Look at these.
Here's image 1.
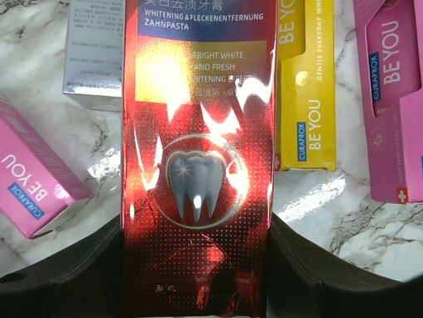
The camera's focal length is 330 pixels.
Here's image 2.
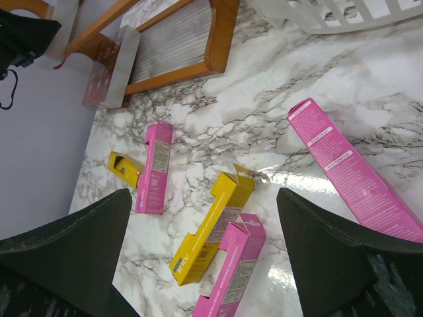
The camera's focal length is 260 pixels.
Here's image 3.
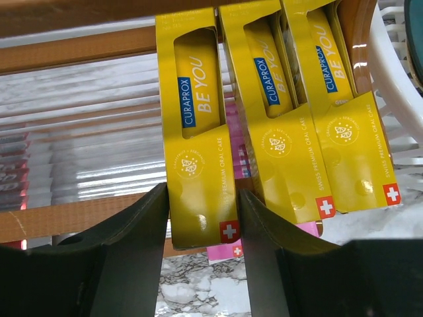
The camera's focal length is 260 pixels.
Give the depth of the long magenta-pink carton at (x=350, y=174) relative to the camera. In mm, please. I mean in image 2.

218

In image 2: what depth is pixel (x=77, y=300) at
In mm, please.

90

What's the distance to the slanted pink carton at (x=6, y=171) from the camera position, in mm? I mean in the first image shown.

166

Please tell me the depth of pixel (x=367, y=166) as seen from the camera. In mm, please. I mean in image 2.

211

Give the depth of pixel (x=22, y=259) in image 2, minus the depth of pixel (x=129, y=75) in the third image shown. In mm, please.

-294

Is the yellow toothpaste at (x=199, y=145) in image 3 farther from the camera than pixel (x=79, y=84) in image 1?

No.

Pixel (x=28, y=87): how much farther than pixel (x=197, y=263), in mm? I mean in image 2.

380

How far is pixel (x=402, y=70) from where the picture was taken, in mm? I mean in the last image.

175

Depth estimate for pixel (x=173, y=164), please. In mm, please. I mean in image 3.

137

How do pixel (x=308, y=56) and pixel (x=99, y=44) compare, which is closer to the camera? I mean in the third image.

pixel (x=308, y=56)

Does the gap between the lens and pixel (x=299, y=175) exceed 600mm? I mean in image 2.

No.

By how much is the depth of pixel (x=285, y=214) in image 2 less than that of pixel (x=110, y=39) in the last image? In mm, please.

57

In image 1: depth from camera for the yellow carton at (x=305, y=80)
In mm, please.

183

